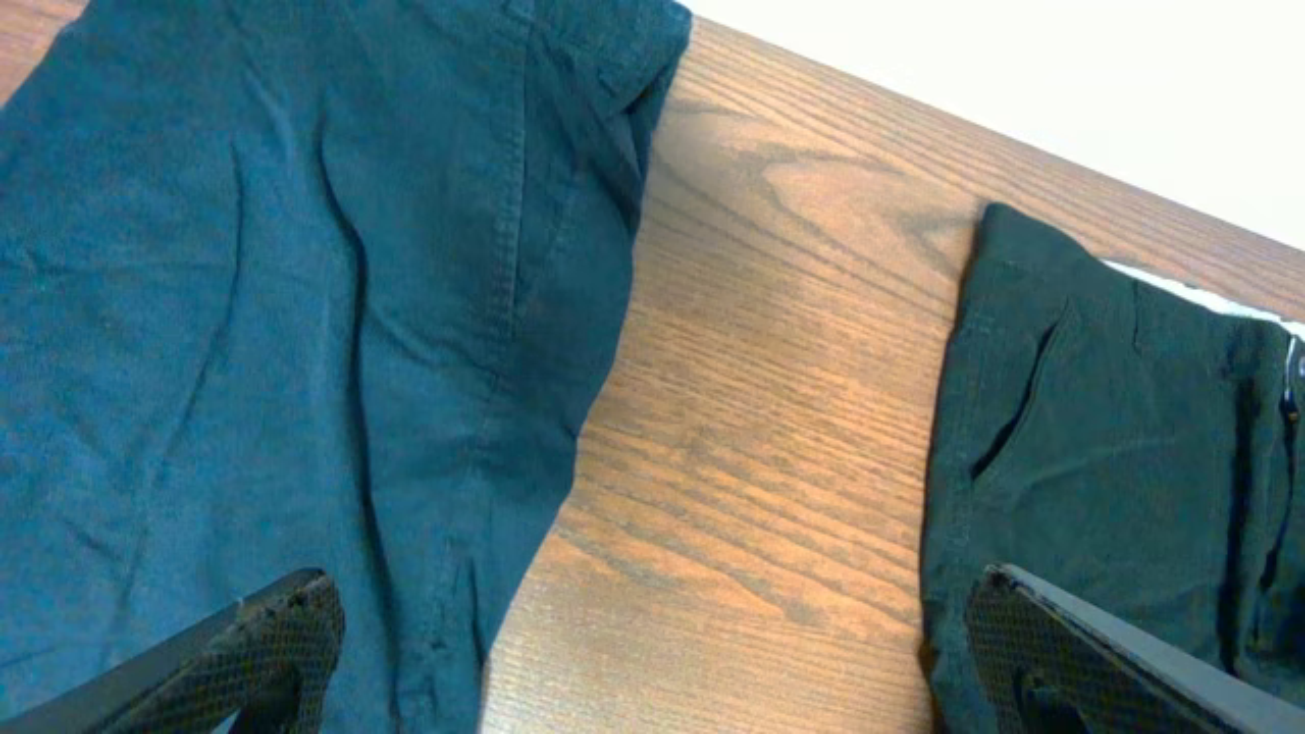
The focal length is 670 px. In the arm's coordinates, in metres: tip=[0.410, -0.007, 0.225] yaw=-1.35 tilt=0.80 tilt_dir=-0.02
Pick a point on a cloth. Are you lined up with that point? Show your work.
Cloth: pixel (323, 180)
Spot straight below the gripper: (533, 588)
Offset right in the image ~ -0.100 m
Offset up in the image ~ 0.156 m
Image right, in the arm's axes = (cos(yaw), sin(yaw)) = (cos(-1.35), sin(-1.35)) = (0.219, -0.976)
Image up, in the arm's axes = (-sin(yaw), cos(yaw)) = (0.976, 0.219)
Move = offset right * image right + offset up * image up = -0.100 * (0.219, -0.976) + 0.156 * (0.976, 0.219) = (0.130, 0.132) m
New position = tip + move = (0.410, -0.007) + (0.130, 0.132) = (0.540, 0.125) m
Length of the move = sqrt(0.130**2 + 0.132**2) = 0.185 m
Lined up (within 0.02 m)? 0.185 >= 0.02, so no
